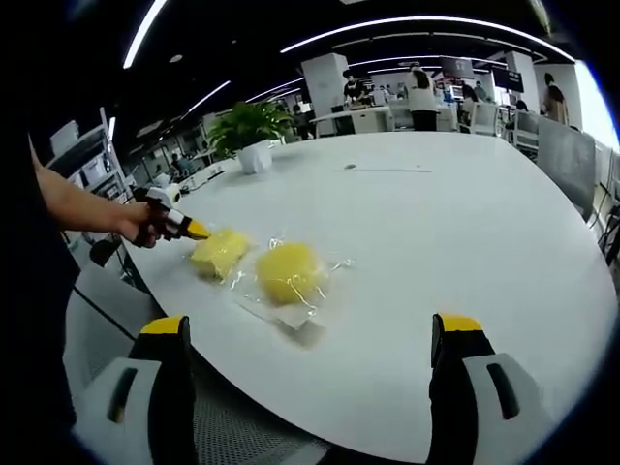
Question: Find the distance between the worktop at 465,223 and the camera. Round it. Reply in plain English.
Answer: Roughly 10 inches from the viewpoint.

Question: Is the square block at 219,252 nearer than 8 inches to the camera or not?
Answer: no

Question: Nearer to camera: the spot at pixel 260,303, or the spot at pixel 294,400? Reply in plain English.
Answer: The closer one is the spot at pixel 294,400.

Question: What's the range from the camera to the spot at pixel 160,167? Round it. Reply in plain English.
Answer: Roughly 184 inches from the viewpoint.

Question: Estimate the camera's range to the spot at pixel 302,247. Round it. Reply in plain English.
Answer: Maybe 10 inches.

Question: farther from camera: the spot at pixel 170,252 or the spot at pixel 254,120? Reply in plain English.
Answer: I'd go with the spot at pixel 254,120.

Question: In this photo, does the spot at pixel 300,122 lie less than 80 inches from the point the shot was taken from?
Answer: no

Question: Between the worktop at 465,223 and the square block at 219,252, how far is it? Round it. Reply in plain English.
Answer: Roughly 16 inches in a straight line.

